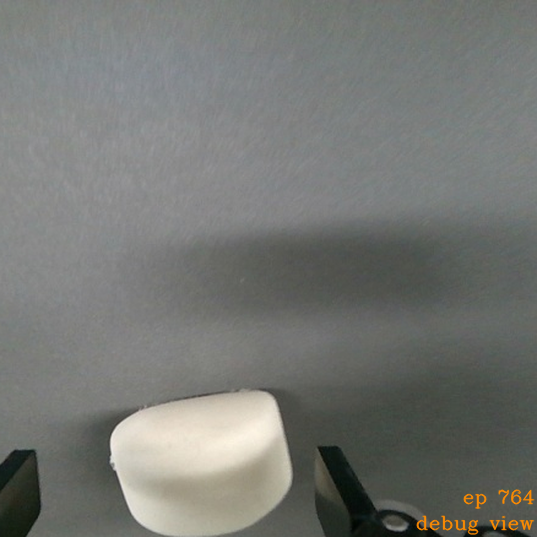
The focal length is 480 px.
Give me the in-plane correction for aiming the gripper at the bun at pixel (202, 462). 0.008 metres to the right and 0.008 metres up.
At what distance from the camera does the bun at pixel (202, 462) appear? Roughly 0.159 metres.
